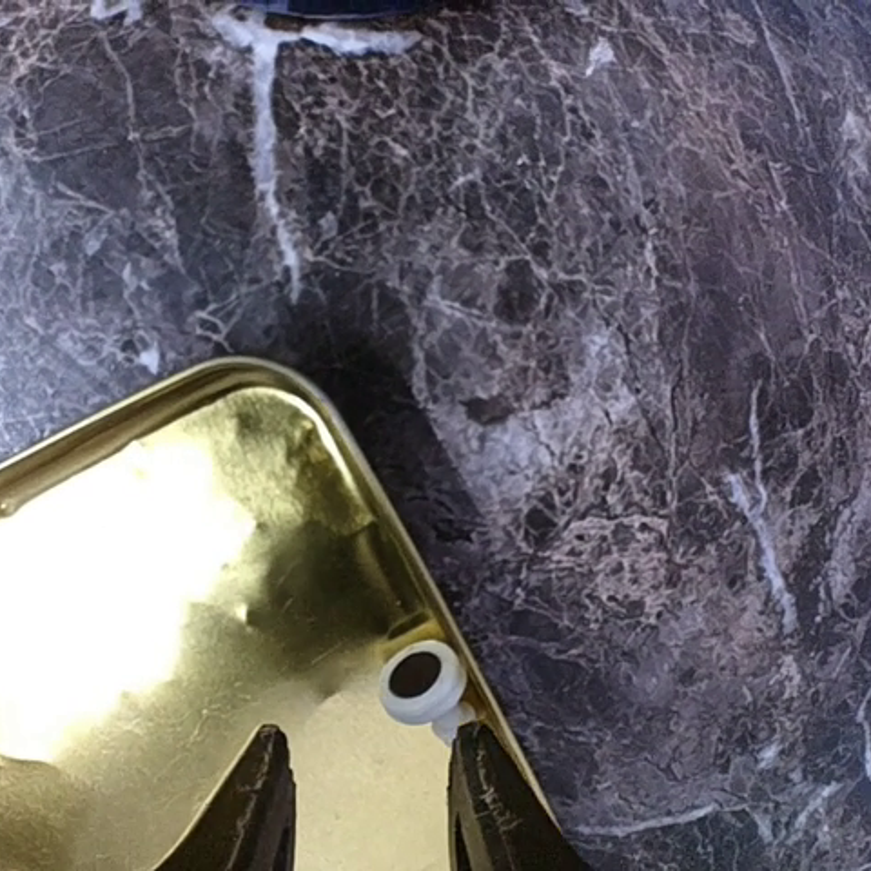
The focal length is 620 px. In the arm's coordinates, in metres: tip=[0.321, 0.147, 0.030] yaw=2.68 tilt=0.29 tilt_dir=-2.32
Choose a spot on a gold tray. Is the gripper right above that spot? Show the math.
Gold tray: pixel (46, 666)
Spot straight below the gripper: (365, 699)
Error right in the image ≈ -0.062 m
Error up in the image ≈ 0.006 m
Image right, in the arm's axes = (cos(yaw), sin(yaw)) = (cos(2.68), sin(2.68)) = (-0.895, 0.445)
Image up, in the arm's axes = (-sin(yaw), cos(yaw)) = (-0.445, -0.895)
Move = error right × image right + error up × image up = -0.062 × (-0.895, 0.445) + 0.006 × (-0.445, -0.895) = (0.053, -0.033) m
New position = tip + move = (0.321, 0.147) + (0.053, -0.033) = (0.374, 0.114) m
Length of the move = √(0.053² + (-0.033)²) = 0.062 m
Lined up (within 0.02 m)? 0.062 ≥ 0.02, so no
